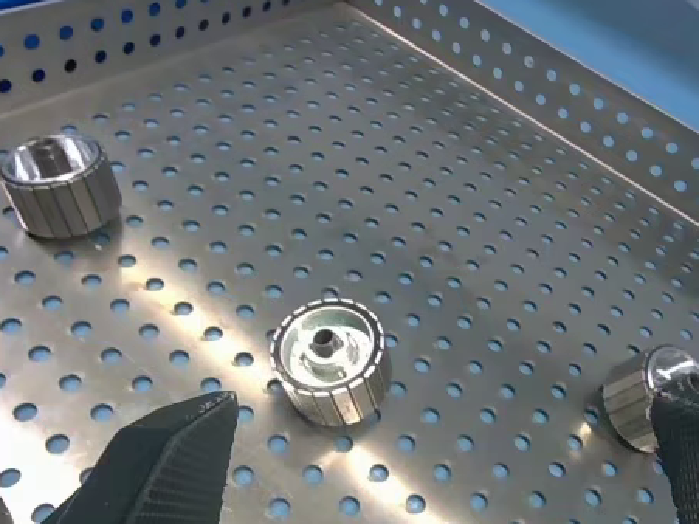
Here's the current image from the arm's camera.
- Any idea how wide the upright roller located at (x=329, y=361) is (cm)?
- Approx. 3.6cm.
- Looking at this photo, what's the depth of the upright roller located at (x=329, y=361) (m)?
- Approx. 0.200m.
